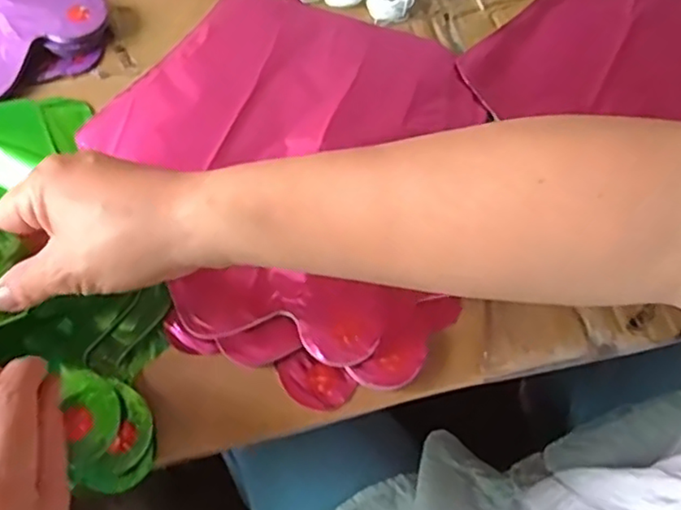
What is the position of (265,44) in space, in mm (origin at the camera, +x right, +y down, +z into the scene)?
(-52, -146, 430)

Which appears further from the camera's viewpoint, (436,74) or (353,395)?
(436,74)

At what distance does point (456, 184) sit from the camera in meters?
0.253

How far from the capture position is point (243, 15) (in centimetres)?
43.5

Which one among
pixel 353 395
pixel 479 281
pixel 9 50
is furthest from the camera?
pixel 9 50

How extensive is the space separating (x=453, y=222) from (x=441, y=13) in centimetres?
26.2

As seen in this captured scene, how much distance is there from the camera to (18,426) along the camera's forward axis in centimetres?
25.6

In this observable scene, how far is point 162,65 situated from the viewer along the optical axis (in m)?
0.410

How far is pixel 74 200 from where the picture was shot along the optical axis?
0.907ft

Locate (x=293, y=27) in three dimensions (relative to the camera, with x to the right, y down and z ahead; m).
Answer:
(-0.033, -0.161, 0.436)

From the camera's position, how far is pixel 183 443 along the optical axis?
342 mm

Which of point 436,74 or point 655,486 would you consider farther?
point 436,74

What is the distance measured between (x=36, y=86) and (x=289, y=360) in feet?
0.811

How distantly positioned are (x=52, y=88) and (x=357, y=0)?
0.220 m

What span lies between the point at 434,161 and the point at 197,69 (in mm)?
221

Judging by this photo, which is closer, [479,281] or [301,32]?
[479,281]

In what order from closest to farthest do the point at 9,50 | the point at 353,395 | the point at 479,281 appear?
the point at 479,281
the point at 353,395
the point at 9,50

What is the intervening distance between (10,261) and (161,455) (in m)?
0.124

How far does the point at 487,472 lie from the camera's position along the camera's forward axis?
1.828ft

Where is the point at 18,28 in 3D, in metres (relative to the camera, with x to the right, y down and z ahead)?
(-0.221, -0.155, 0.412)

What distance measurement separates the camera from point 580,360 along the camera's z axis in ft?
1.254

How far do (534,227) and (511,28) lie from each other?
0.852 ft

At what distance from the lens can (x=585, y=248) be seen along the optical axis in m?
0.248
